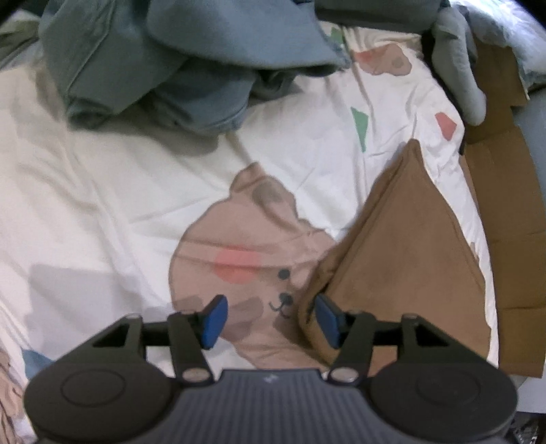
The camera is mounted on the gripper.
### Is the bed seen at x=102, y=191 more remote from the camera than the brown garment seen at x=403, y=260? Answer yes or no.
No

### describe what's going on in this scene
a black gripper is held over a white printed sheet with a brown bear-like cartoon character on it. a folded brown piece of fabric lies on the right, and a crumpled grey-blue fabric is bunched up at the top left. more brown fabric is visible along the right edge.

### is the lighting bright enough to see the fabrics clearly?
yes, it's well lit

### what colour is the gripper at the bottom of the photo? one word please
black

